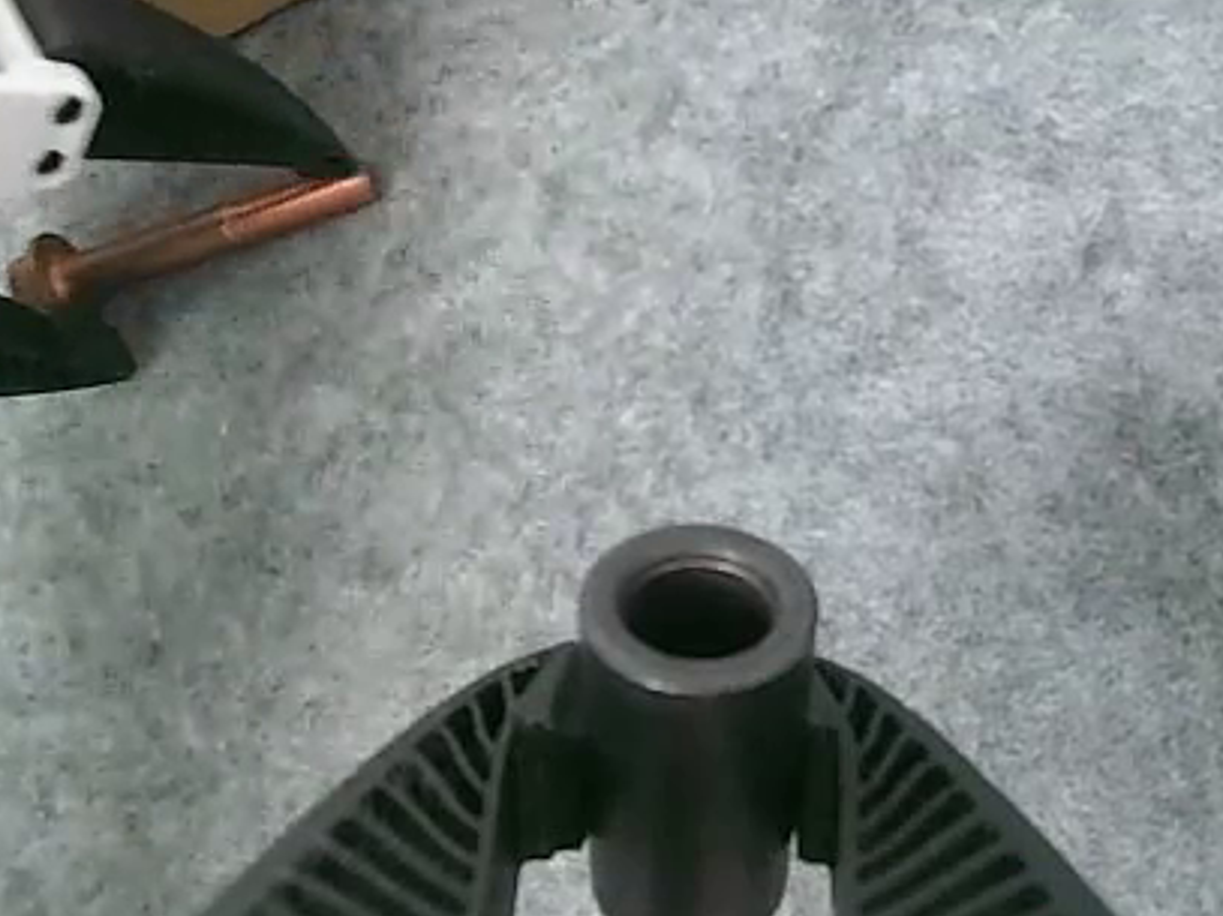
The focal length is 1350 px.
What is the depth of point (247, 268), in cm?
27.4
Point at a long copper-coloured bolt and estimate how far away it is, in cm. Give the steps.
Location: (58, 277)
Endpoints: (11, 281), (355, 208)
Size in the image = √((355 − 11)² + (281 − 208)²) = 352 px
True size ≈ 6.9 cm
Distance from the camera = focal length × true size ÷ size in the image = 1350 × 6.9 ÷ 352 = 26.5 cm
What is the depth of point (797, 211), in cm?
24.3
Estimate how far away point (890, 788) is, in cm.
11.2
